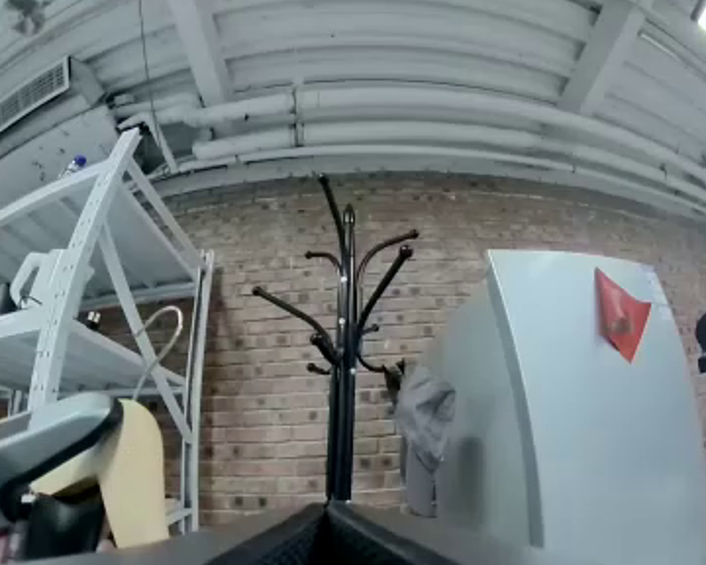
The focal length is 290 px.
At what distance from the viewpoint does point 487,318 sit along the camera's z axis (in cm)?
58.8

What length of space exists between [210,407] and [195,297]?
0.444m

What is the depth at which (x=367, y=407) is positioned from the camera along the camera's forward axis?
0.991 meters

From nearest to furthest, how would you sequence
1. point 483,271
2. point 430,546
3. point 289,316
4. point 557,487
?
1. point 430,546
2. point 557,487
3. point 289,316
4. point 483,271

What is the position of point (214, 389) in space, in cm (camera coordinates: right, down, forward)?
(-52.6, 38.8, 99.6)

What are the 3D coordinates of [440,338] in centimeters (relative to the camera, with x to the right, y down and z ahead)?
(25.0, 15.2, 82.4)

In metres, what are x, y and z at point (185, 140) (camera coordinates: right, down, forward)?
(-0.866, -0.806, 1.458)

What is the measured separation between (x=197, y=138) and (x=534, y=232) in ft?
5.678

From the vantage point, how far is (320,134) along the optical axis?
4.401 ft

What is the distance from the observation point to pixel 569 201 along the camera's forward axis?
165.1 cm

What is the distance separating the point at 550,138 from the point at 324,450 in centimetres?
187.9

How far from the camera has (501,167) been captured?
1667 mm

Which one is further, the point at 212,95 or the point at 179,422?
the point at 212,95

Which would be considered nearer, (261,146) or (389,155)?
(261,146)

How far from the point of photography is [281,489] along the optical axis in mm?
826

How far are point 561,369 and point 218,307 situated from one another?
118.0cm

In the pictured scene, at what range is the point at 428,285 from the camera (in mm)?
1255

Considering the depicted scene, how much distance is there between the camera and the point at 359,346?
577mm

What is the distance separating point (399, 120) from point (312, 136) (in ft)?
1.339

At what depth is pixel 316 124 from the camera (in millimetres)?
1354

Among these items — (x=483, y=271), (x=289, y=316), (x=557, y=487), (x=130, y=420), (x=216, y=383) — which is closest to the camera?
(x=130, y=420)

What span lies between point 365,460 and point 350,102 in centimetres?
141.9
